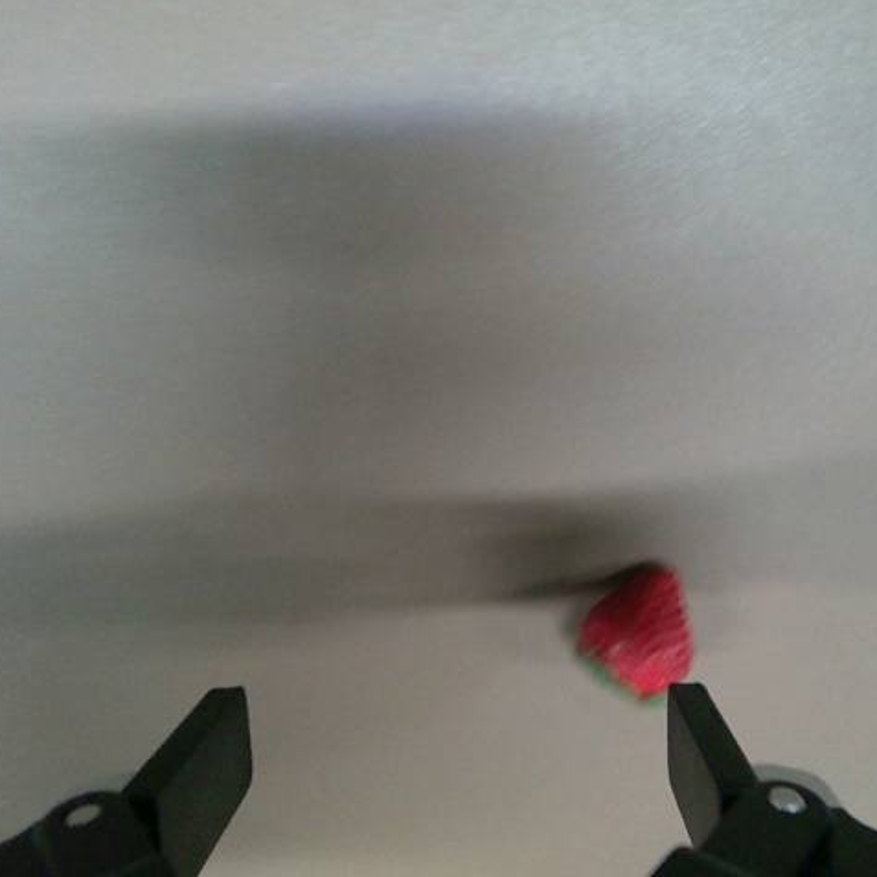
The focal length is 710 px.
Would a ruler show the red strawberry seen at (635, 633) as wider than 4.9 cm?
no

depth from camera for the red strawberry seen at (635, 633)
Close to 0.193 m.

